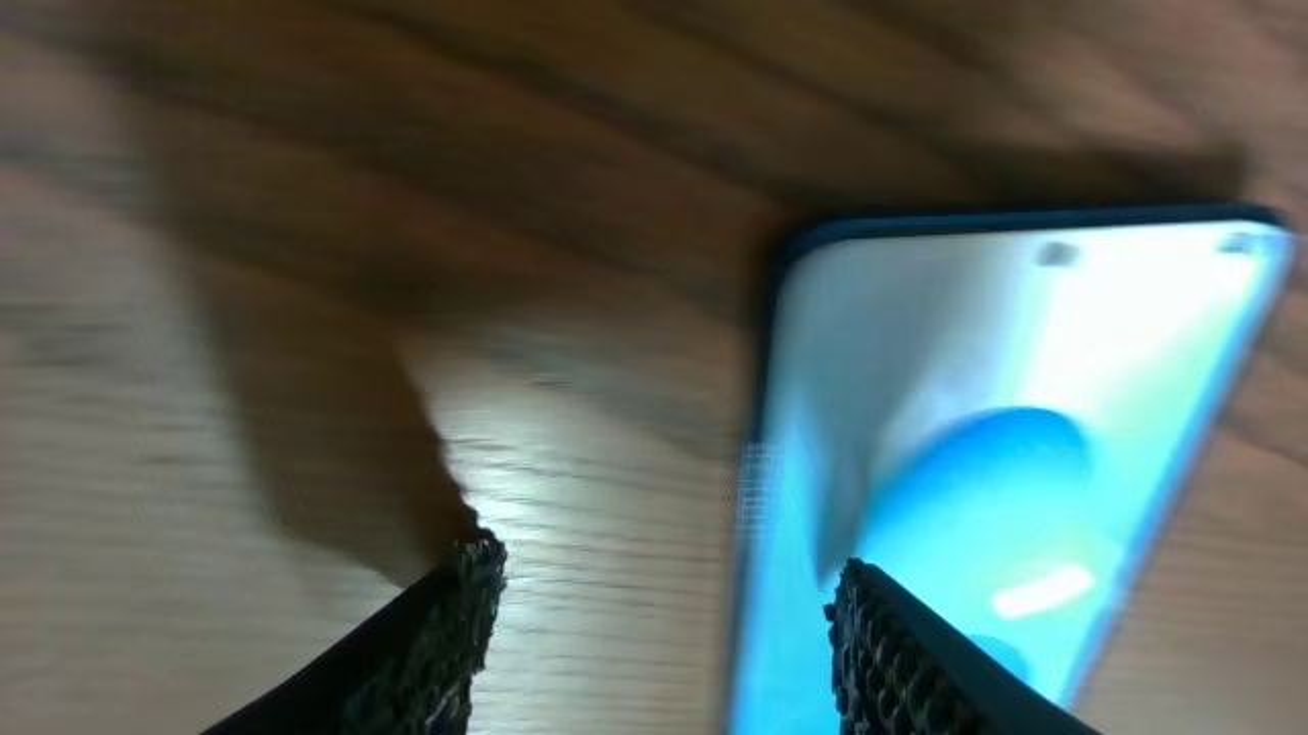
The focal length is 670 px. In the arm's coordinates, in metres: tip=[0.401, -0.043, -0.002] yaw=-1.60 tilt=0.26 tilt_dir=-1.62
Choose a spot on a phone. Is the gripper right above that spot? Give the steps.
Phone: at (1006, 350)
Going straight down, the gripper lands at: (641, 568)
Gap right in the image ≈ 0.050 m
Gap up in the image ≈ 0.034 m
Image right, in the arm's axes = (cos(yaw), sin(yaw)) = (cos(-1.60), sin(-1.60)) = (-0.029, -1.000)
Image up, in the arm's axes = (-sin(yaw), cos(yaw)) = (1.000, -0.029)
Move = gap right × image right + gap up × image up = 0.050 × (-0.029, -1.000) + 0.034 × (1.000, -0.029) = (0.033, -0.051) m
New position = tip + move = (0.401, -0.043) + (0.033, -0.051) = (0.434, -0.094) m
Length of the move = √(0.033² + (-0.051)²) = 0.061 m
Lined up (within 0.02 m)? 0.061 ≥ 0.02, so no
